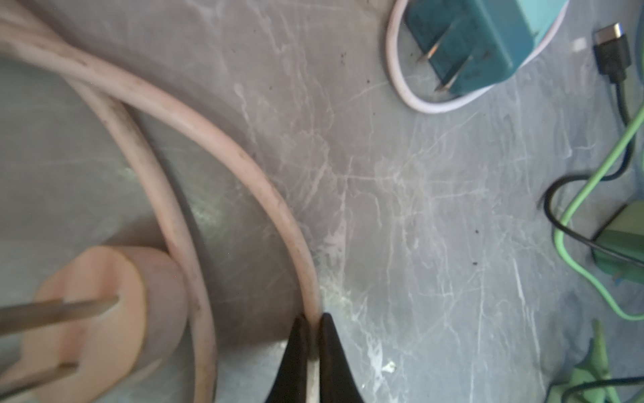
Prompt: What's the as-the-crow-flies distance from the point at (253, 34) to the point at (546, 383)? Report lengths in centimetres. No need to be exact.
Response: They're about 26 cm apart.

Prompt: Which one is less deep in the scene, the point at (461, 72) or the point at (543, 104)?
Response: The point at (461, 72) is in front.

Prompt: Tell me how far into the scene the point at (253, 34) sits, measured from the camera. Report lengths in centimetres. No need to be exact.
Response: Maybe 8 cm.

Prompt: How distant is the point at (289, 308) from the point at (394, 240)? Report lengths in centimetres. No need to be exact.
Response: Looks like 5 cm.

